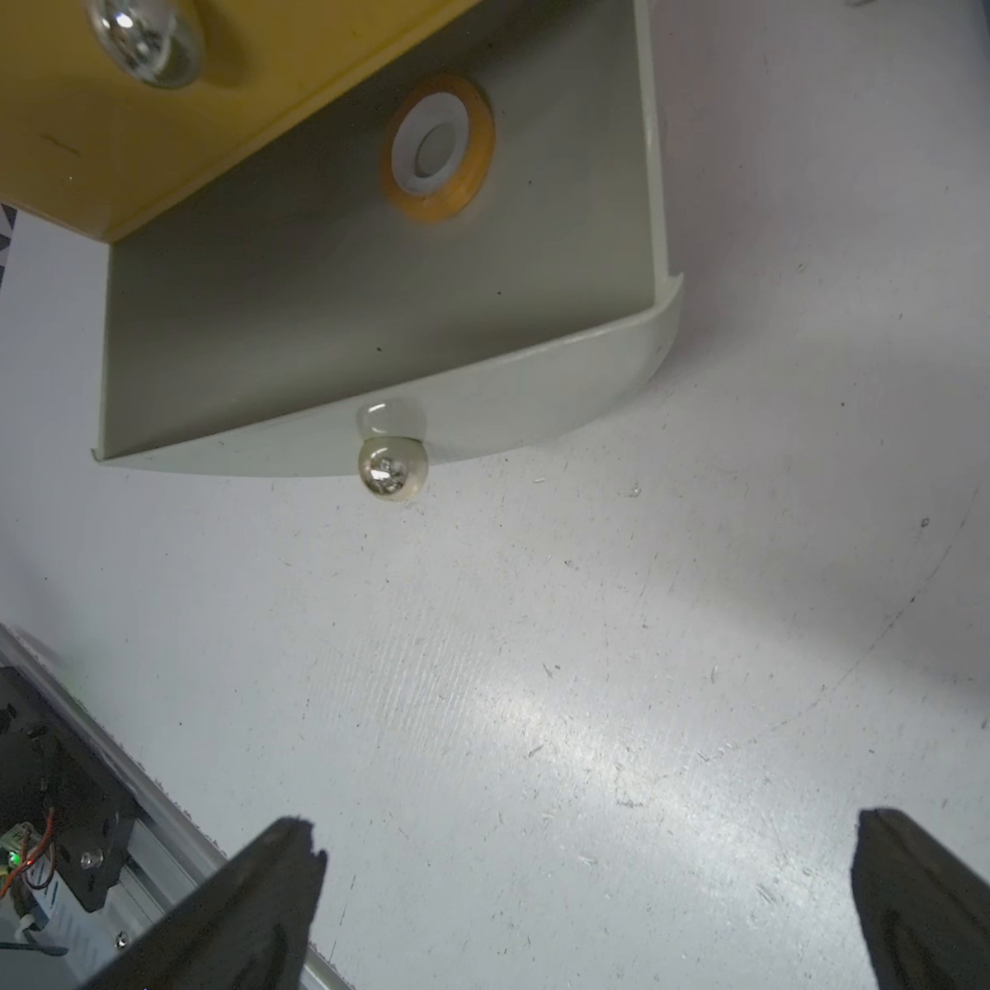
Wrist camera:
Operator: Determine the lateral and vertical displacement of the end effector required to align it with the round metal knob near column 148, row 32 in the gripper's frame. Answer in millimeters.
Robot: 90 left and 121 up
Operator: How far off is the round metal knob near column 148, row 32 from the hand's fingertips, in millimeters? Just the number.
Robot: 174
